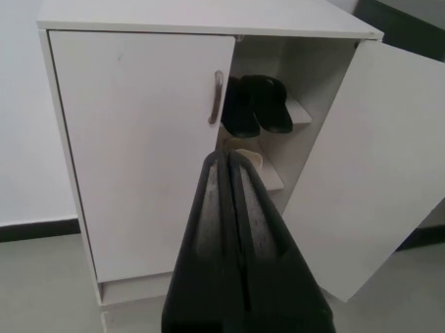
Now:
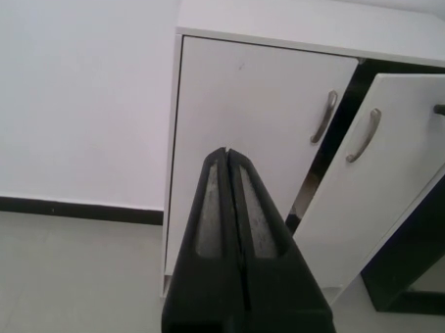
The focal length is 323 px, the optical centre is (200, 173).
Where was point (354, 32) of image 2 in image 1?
[231, 11]
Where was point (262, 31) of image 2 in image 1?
[135, 17]
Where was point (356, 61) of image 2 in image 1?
[233, 38]
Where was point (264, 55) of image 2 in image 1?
[141, 42]
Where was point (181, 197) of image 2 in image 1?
[92, 201]
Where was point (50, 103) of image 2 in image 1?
out of view
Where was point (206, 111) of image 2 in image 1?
[94, 107]
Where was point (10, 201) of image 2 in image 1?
out of view
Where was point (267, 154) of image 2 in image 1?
[169, 142]
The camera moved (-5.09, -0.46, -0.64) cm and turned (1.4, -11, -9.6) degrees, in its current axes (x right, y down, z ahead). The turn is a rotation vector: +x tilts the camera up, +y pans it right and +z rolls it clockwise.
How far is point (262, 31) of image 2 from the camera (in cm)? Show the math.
Match in image 1: (135, 17)
Lens distortion: small
Without the rotation = (135, 17) rotated by (-1.4, 11, 9.6) degrees = (223, 25)
Shift in x = 223 - 262 = -39 px
Pixels from centre = 223 - 200 = 23 px
Depth = (focal length * move right - pixels from centre * move ahead) / shift = (323 * (-5.09) - 23 * (-0.64)) / (-39) = (-1644.07 - (-14.72)) / (-39) = -1629.35 / (-39) = 41.8 cm
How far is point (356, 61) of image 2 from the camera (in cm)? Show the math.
Match in image 1: (233, 38)
Lens distortion: small
Without the rotation = (233, 38) rotated by (-1.4, 11, 9.6) degrees = (319, 54)
Shift in x = 319 - 356 = -37 px
Pixels from centre = 319 - 200 = 119 px
Depth = (focal length * move right - pixels from centre * move ahead) / shift = (323 * (-5.09) - 119 * (-0.64)) / (-37) = (-1644.07 - (-76.16)) / (-37) = -1567.91 / (-37) = 42.4 cm
